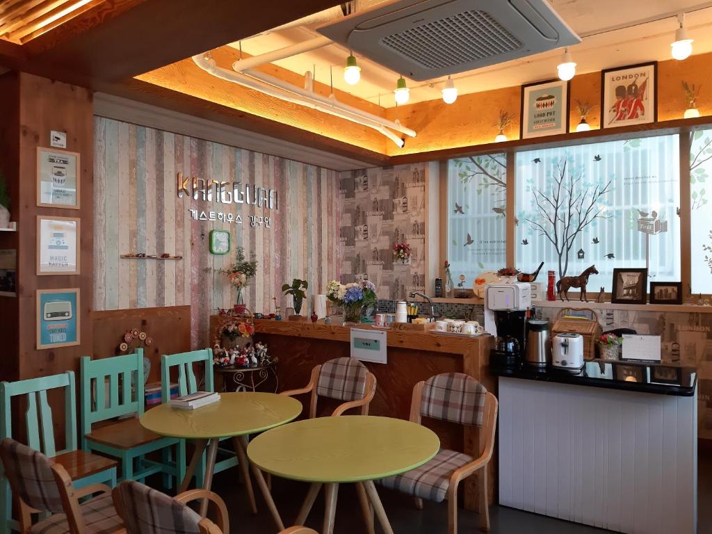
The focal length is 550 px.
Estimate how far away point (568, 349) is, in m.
3.498
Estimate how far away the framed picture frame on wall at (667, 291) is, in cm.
505.5
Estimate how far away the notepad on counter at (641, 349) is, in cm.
371.7
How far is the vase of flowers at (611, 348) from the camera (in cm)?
397.1
